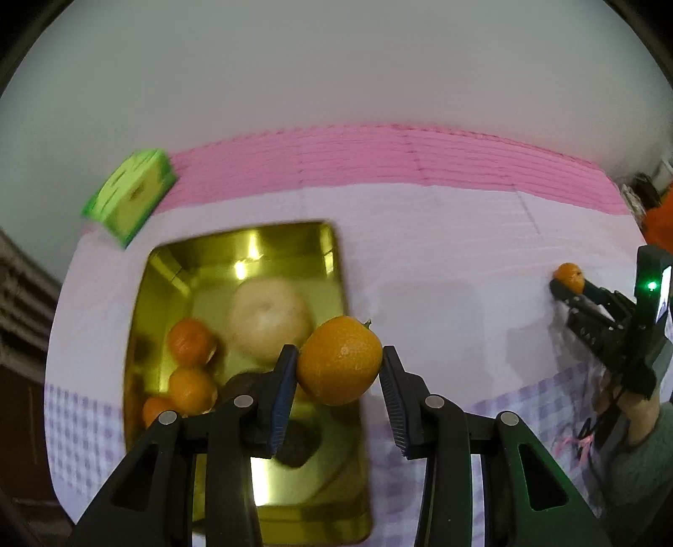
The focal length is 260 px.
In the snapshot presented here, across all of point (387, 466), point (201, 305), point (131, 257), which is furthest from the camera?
point (131, 257)

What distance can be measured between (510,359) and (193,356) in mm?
268

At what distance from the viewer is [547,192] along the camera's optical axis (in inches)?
11.74

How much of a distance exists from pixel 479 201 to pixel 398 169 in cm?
11.3

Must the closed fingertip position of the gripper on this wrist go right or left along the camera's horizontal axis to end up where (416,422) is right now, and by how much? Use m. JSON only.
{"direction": "right", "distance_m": 0.025}

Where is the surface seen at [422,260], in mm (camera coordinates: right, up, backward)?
(83, 25, -241)

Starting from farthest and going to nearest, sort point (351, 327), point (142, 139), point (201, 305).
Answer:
1. point (142, 139)
2. point (201, 305)
3. point (351, 327)

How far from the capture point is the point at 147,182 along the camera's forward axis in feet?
0.84

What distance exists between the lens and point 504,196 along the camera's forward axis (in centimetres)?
28.8

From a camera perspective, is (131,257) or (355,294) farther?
(131,257)

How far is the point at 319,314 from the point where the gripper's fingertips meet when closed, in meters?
0.09

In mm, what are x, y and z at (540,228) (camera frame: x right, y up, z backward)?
(269, 76, -260)

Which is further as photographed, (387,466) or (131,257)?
(131,257)

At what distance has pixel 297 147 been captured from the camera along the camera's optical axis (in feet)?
1.08

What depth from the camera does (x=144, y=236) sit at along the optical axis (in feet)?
0.87

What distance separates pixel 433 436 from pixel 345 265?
7.36 inches

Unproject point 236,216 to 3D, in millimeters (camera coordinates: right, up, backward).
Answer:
(-116, 79, -271)

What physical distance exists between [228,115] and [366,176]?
0.783 ft

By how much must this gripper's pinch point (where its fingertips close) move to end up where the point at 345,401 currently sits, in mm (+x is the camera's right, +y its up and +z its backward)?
(4, -17, 22)

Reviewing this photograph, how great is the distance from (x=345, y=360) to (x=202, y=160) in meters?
0.38

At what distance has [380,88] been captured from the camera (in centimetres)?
29.5

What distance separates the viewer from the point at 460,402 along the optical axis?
0.584 feet

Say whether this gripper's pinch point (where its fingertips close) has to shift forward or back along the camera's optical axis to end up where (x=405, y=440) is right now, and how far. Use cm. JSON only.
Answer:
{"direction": "back", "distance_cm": 6.4}

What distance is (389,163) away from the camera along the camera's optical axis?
0.31m

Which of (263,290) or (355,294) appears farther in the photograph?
(355,294)

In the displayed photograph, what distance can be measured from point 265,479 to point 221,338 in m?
0.12

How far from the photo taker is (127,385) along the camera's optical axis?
13.9cm
